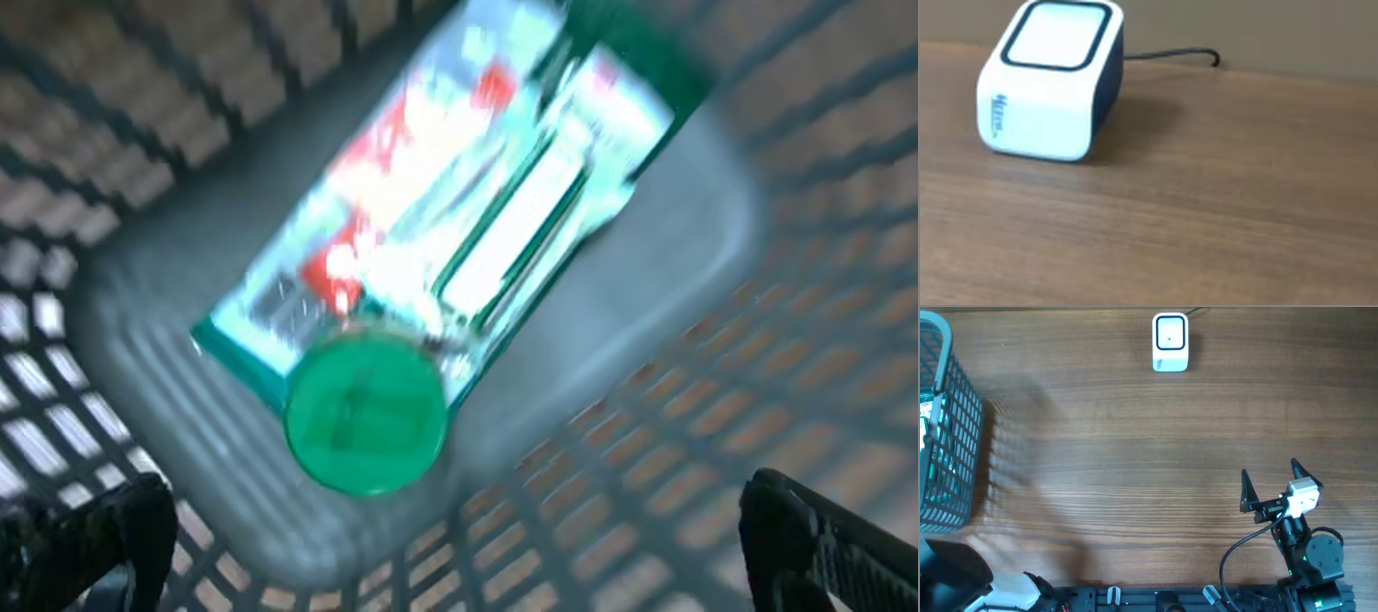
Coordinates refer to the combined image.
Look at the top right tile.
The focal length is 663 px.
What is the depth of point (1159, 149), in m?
0.50
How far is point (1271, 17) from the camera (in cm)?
61.3
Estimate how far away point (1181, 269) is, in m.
0.38
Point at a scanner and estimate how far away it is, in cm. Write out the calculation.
Position in the image: (1051, 82)
Endpoints: (1056, 158), (1124, 17)
Size in the image = √((1124 − 1056)² + (158 − 17)²) = 157 px
True size ≈ 12.1 cm
Distance = focal length × true size / size in the image = 663 × 12.1 / 157 = 51.1 cm
